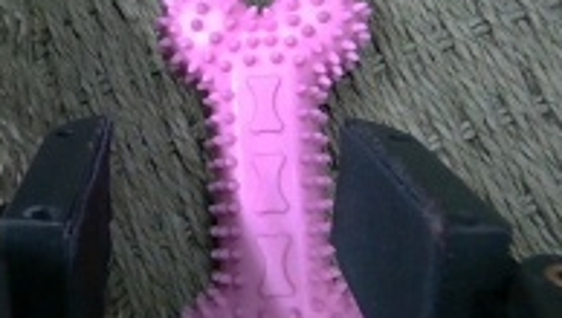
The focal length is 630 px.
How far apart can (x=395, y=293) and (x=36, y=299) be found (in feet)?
0.150

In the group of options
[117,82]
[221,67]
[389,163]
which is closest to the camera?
[389,163]

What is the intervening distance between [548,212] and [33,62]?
0.503 ft

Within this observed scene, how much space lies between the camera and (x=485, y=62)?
193 mm

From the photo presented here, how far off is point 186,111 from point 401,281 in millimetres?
119

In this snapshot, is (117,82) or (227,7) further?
(117,82)

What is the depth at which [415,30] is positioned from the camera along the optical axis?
193 millimetres

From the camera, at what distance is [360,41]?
6.81 inches

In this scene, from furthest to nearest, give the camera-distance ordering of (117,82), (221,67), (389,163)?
(117,82) → (221,67) → (389,163)

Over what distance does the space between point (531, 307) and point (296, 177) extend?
95 millimetres

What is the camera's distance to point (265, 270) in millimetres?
158

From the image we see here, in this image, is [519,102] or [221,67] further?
[519,102]

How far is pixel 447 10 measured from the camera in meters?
0.194

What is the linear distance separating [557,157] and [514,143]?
12 millimetres

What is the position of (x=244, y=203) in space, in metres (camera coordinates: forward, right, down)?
(0.162, -0.010, 0.011)

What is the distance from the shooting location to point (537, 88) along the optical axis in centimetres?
19.3

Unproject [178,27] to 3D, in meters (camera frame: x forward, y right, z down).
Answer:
(0.164, -0.027, -0.035)

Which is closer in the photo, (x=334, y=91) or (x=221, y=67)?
(x=221, y=67)

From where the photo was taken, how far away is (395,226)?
0.086 m

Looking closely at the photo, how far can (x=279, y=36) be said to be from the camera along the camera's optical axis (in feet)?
0.542

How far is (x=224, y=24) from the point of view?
0.163 m

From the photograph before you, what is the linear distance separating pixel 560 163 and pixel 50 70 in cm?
15.1

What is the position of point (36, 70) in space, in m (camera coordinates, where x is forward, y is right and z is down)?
(0.180, -0.074, -0.027)
